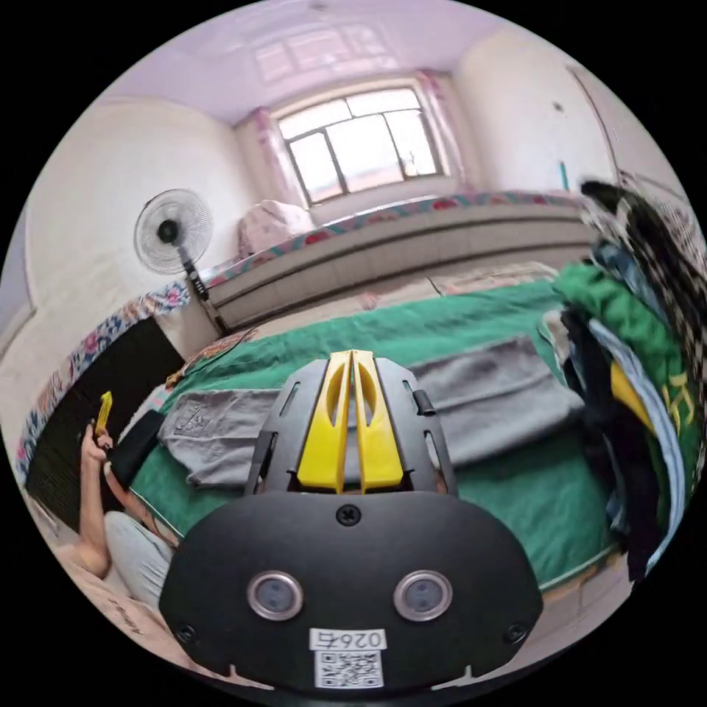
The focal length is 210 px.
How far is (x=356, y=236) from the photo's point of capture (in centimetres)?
146.2

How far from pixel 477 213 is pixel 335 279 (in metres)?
1.34

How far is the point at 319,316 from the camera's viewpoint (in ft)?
3.70

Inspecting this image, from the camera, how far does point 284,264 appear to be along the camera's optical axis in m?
1.58

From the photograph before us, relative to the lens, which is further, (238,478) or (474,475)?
(238,478)

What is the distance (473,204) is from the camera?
1.25m

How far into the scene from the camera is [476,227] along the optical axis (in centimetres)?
136.7

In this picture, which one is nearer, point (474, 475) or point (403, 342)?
point (474, 475)

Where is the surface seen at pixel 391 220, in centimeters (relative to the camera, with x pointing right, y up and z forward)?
(26.9, 107.0, 139.0)

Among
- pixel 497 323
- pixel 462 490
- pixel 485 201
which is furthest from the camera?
pixel 485 201

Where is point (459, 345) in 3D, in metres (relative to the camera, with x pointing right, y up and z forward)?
(0.323, 0.046, 0.610)

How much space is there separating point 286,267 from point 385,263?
82.1 centimetres

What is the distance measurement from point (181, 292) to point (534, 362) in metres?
2.44

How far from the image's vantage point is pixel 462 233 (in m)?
1.41

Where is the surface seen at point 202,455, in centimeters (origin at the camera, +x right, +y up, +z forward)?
(-50.7, -31.5, 53.7)

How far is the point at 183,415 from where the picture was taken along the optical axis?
723 millimetres

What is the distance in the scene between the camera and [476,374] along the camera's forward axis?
488 millimetres

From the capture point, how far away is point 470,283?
3.023 feet

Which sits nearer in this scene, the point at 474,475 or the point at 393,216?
the point at 474,475

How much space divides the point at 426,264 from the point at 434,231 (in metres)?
0.28

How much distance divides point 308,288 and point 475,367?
5.091ft

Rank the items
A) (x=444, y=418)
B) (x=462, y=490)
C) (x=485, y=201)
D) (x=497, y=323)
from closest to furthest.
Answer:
1. (x=462, y=490)
2. (x=444, y=418)
3. (x=497, y=323)
4. (x=485, y=201)

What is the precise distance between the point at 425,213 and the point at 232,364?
1700 millimetres
